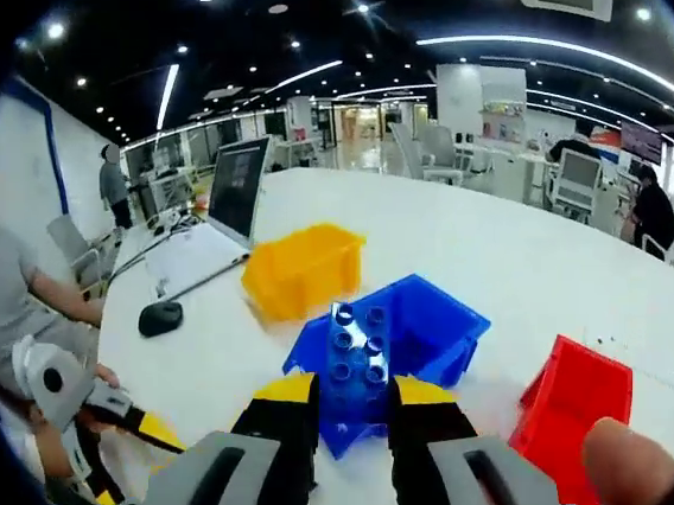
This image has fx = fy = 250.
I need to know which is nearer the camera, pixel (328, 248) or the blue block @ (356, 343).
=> In the depth comparison of pixel (328, 248) and the blue block @ (356, 343), the closer one is the blue block @ (356, 343).
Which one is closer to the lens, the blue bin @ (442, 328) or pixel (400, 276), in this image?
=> Between the blue bin @ (442, 328) and pixel (400, 276), the one closer to the camera is the blue bin @ (442, 328).
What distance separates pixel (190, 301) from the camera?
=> Measured from the camera, pixel (190, 301) is 399 mm away.
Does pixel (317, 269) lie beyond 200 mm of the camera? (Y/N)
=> Y
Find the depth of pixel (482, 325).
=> Along the camera's viewing axis, pixel (482, 325) is 195 mm out.
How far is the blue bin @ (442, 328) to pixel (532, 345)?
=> The real-world distance between the blue bin @ (442, 328) and pixel (532, 345) is approximately 147 mm.
